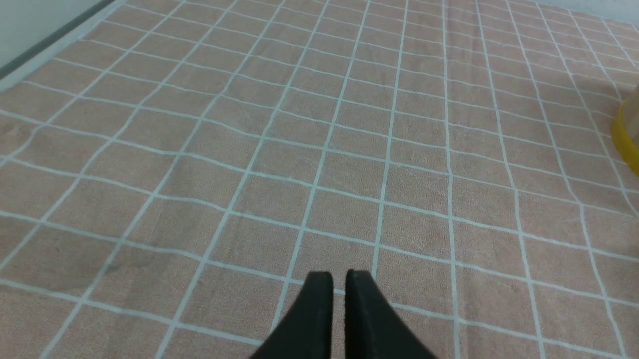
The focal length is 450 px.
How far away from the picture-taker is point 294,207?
29.4 cm

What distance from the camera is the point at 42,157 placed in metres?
0.290

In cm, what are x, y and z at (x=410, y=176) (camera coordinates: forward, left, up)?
(33.4, -6.6, 0.7)

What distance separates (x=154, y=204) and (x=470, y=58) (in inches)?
14.70

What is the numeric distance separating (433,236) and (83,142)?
24.2cm

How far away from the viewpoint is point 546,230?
316 millimetres

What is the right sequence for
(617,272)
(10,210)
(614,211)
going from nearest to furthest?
(10,210), (617,272), (614,211)

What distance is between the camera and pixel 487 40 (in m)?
0.533

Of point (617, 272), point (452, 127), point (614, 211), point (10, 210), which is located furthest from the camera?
point (452, 127)

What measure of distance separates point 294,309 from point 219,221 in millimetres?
191

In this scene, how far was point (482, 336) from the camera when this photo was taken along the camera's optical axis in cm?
24.7

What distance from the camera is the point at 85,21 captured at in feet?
1.368

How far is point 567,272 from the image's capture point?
0.291 meters

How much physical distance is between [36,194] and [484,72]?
1.366ft

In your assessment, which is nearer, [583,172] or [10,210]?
[10,210]

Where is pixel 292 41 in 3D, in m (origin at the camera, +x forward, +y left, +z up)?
(0.457, 0.030, 0.146)

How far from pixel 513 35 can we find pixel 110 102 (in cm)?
46.7

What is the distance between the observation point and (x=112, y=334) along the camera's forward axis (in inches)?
8.50

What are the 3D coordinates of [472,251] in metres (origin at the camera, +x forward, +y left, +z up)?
(0.290, -0.096, -0.043)

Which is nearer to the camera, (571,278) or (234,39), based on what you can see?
(571,278)

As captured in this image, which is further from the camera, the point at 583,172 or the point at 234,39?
the point at 234,39

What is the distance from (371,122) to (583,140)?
19.8 cm

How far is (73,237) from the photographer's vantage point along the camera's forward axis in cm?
25.1
